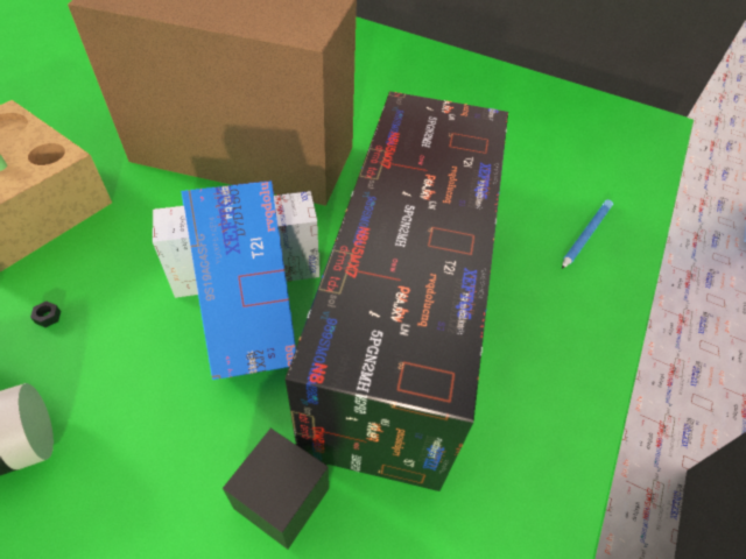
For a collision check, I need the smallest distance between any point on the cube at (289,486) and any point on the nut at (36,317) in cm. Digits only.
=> 19.2
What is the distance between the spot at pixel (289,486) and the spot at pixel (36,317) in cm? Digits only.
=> 23.3
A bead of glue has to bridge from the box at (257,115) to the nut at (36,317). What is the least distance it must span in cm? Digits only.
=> 16.3
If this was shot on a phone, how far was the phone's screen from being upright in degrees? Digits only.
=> 52
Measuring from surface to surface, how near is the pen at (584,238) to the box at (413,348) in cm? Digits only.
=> 7.3
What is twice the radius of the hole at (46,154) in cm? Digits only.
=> 2.7
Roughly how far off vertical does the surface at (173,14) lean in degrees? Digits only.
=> 90
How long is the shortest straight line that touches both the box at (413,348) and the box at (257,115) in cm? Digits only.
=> 4.3
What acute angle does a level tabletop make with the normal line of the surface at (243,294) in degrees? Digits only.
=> 46
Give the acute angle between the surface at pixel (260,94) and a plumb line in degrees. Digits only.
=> 0
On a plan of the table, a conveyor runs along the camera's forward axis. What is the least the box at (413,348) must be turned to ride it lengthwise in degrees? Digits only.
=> 9
